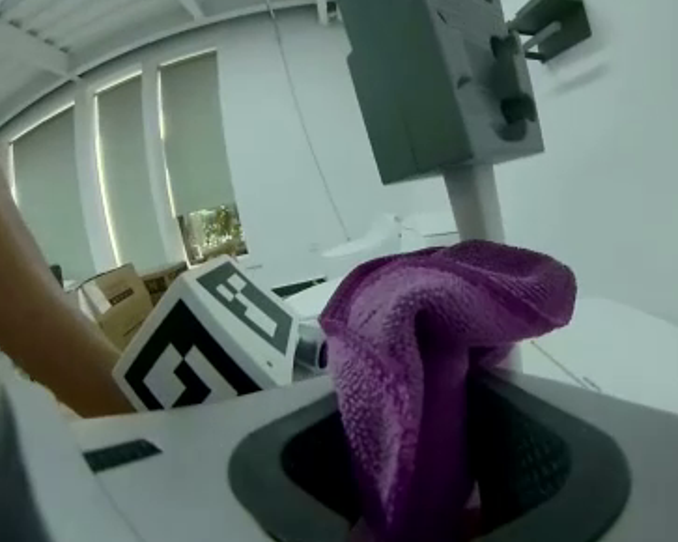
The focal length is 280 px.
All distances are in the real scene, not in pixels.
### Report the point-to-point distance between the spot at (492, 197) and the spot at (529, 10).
I get 598 millimetres.

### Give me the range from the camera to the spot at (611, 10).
Around 206 millimetres.

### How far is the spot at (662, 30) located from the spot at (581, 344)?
Somewhere around 521 millimetres.

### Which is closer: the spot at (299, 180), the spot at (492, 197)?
It's the spot at (492, 197).

